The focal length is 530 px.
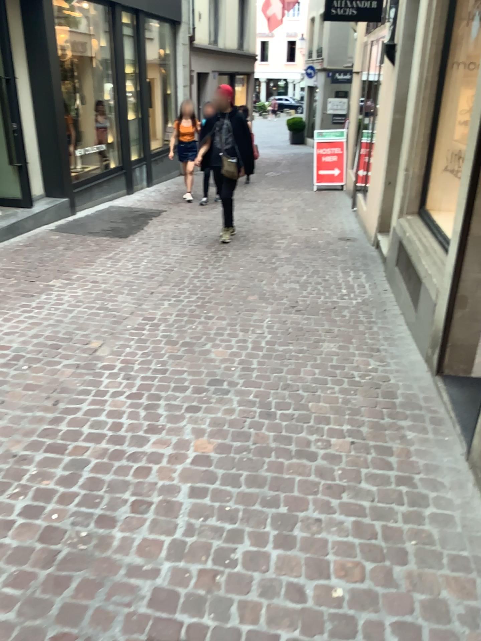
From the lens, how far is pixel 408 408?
2797 millimetres

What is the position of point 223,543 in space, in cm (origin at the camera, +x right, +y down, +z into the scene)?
(-6, 84, 193)

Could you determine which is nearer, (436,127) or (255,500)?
(255,500)

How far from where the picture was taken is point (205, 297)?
450 centimetres

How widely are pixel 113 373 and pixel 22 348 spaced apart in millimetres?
745

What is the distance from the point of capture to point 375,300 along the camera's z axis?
444 cm

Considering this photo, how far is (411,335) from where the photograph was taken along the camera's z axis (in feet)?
12.1

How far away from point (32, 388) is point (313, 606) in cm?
200

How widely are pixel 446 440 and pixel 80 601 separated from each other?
1727 millimetres

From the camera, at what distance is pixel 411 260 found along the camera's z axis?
13.5 ft

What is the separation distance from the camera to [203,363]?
3.33 metres

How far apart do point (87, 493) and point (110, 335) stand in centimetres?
168

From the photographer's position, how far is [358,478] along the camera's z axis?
2266mm

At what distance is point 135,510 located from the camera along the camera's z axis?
208 cm

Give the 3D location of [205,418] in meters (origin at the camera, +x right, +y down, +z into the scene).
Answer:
(-0.18, 0.54, 2.73)

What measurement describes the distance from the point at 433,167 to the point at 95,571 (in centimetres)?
412

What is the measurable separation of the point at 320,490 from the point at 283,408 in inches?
26.6

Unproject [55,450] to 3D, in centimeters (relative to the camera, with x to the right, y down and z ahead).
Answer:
(-85, 64, 245)

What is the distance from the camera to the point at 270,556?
187cm

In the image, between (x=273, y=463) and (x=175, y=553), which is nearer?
(x=175, y=553)

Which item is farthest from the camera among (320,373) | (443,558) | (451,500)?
(320,373)

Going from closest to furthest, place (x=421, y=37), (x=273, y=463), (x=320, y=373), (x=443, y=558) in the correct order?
1. (x=443, y=558)
2. (x=273, y=463)
3. (x=320, y=373)
4. (x=421, y=37)

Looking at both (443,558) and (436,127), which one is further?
(436,127)
